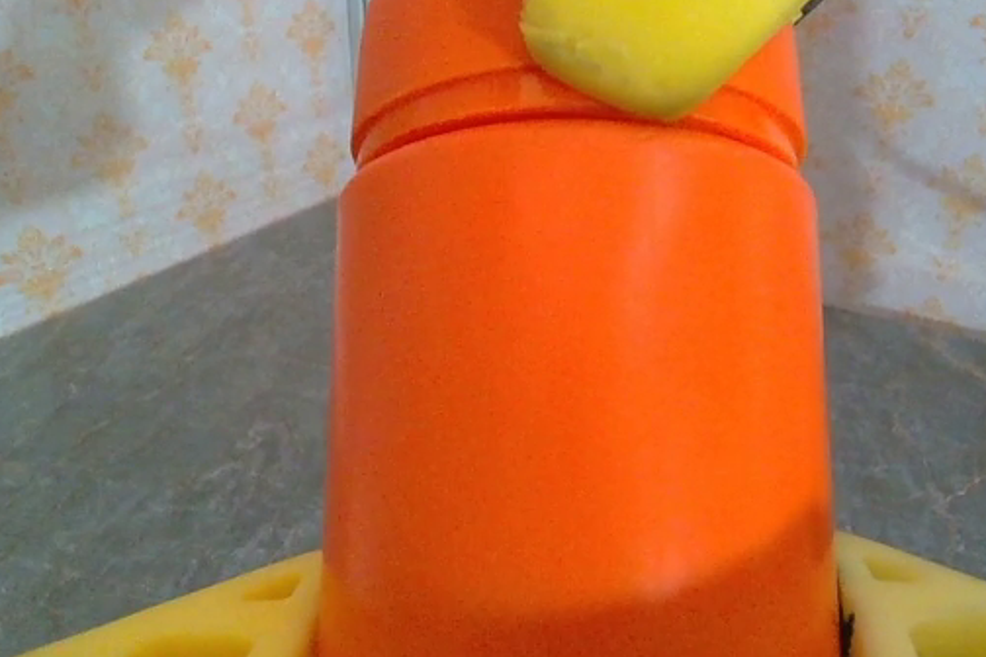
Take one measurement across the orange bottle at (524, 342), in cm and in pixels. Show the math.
Physical span ≈ 4.5 cm
Opposite edges: (335, 342), (820, 342)
Apparent span = 820 - 335 = 485 px
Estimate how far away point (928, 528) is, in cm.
39.2
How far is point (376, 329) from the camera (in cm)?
6.5
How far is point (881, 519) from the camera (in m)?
0.40
